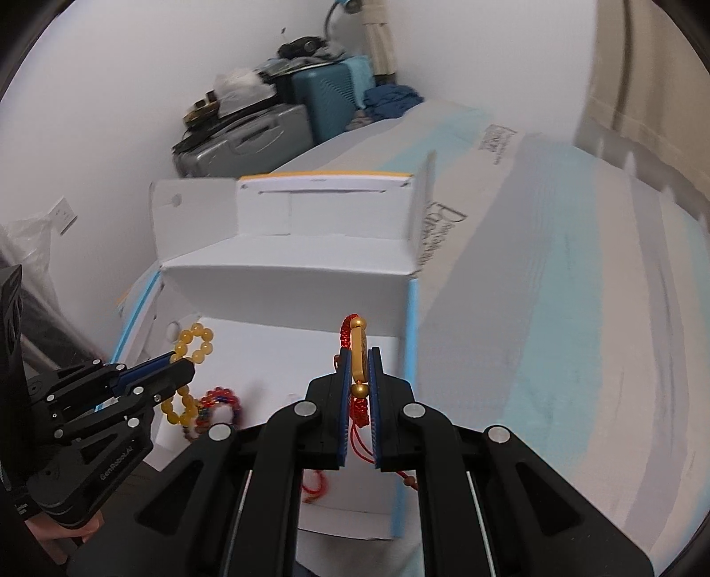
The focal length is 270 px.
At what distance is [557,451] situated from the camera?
0.738 ft

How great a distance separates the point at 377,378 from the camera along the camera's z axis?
0.099 m

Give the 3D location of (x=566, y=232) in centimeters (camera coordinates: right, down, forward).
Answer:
(44.7, -12.4, 46.9)

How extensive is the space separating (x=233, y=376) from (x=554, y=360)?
0.444 m

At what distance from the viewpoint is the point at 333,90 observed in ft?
2.633

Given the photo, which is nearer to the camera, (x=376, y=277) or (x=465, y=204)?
(x=376, y=277)

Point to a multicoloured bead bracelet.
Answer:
[223, 399]

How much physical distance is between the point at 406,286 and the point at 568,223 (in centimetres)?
50.9

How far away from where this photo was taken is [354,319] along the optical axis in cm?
13.8

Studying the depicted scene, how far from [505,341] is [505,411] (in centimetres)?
10.0

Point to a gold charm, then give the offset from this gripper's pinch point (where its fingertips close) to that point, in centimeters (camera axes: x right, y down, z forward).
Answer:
[359,356], offset (-0.3, -0.7, -1.0)

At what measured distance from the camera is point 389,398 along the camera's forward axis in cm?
8.9

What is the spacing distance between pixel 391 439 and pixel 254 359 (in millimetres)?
318

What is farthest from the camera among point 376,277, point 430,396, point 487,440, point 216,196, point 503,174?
point 503,174

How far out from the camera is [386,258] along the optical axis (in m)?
0.315

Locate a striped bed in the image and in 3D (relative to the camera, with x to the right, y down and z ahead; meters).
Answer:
(554, 287), at (0.325, -0.002, 0.383)

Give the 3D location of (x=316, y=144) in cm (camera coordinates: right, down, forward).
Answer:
(-17.2, -53.8, 91.1)

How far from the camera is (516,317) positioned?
35.5 cm

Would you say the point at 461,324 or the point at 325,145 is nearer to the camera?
the point at 461,324

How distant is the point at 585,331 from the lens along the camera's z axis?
32.3 cm
